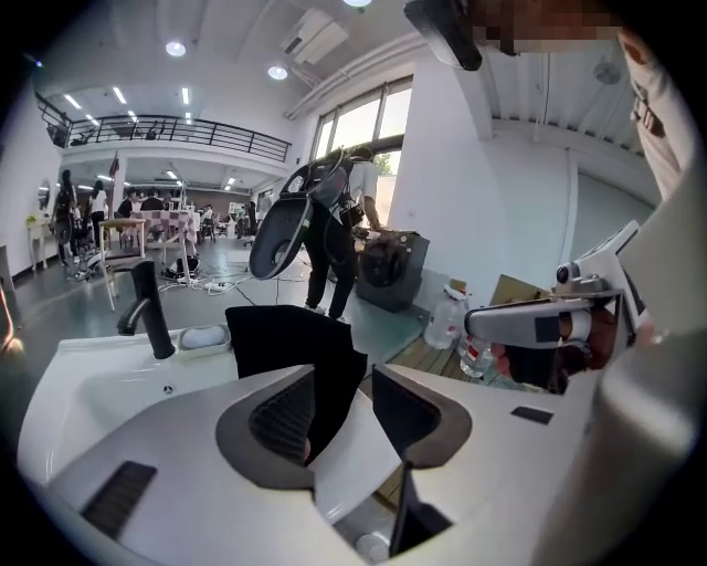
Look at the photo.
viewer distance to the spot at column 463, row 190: 1.7 metres
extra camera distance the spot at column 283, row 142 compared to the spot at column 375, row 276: 2.7 metres
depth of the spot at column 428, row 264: 2.2 metres
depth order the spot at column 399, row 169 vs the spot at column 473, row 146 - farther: The spot at column 399, row 169
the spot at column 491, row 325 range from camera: 0.1 metres
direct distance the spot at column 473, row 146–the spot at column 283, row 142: 5.9 metres
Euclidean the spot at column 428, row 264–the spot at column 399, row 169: 1.6 metres
